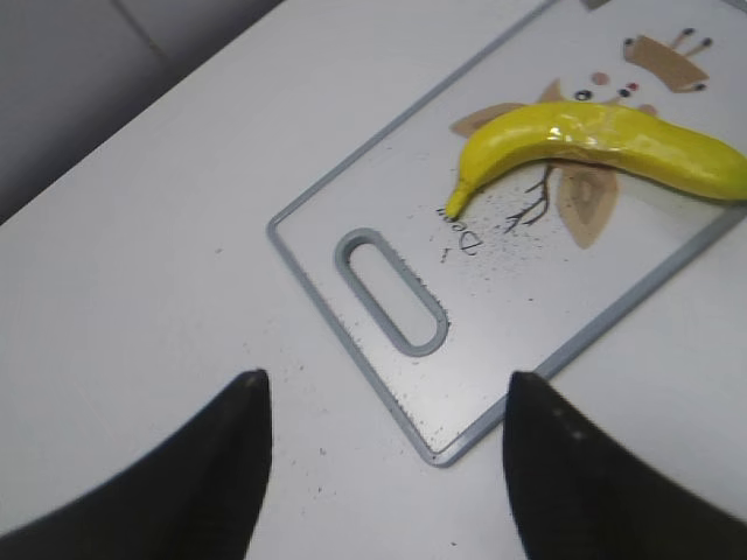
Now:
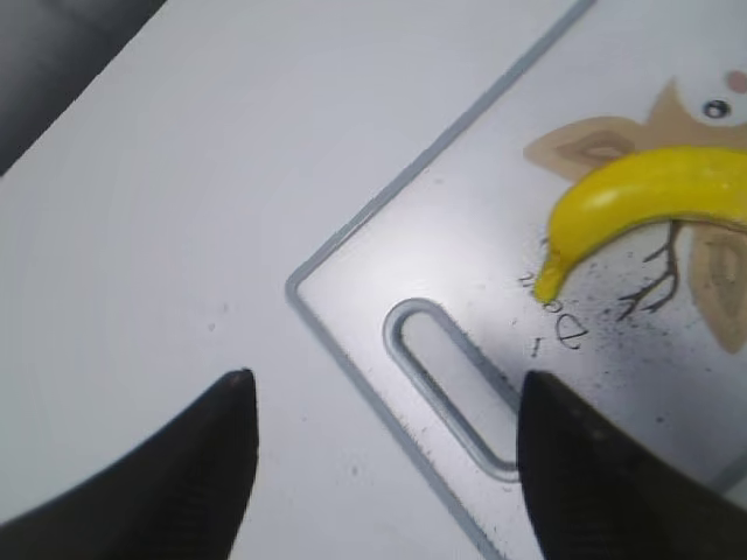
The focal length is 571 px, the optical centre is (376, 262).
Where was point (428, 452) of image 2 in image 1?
[358, 340]
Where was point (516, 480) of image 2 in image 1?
[422, 355]
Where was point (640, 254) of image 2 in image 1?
[523, 188]
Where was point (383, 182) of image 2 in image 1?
[348, 154]
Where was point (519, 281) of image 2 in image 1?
[437, 211]
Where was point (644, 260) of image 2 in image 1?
[526, 192]
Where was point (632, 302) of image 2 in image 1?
[515, 220]
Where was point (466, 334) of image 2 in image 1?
[395, 250]
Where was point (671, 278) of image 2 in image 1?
[544, 202]
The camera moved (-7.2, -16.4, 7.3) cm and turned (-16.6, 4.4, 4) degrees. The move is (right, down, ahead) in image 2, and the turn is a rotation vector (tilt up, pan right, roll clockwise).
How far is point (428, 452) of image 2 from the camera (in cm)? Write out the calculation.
Match in image 1: (358, 340)
Lens distortion: small
Corrected for the turn = (358, 340) rotated by (16.6, -4.4, -4) degrees = (313, 176)
Disparity in y = 176 − 452 = -276 px
Pixels from centre = 176 − 262 = -86 px
Depth = (focal length × move down − pixels from centre × move ahead) ÷ disparity = (571 × (-16.4) − (-86) × 7.3) ÷ (-276) = (-9364.4 − (-627.8)) ÷ (-276) = -8736.6 ÷ (-276) = 31.7 cm
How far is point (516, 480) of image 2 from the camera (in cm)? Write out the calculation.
Match in image 1: (422, 355)
Lens distortion: small
Corrected for the turn = (422, 355) rotated by (16.6, -4.4, -4) degrees = (378, 186)
Disparity in y = 186 − 480 = -294 px
Pixels from centre = 186 − 262 = -76 px
Depth = (focal length × move down − pixels from centre × move ahead) ÷ disparity = (571 × (-16.4) − (-76) × 7.3) ÷ (-294) = (-9364.4 − (-554.8)) ÷ (-294) = -8809.6 ÷ (-294) = 30.0 cm
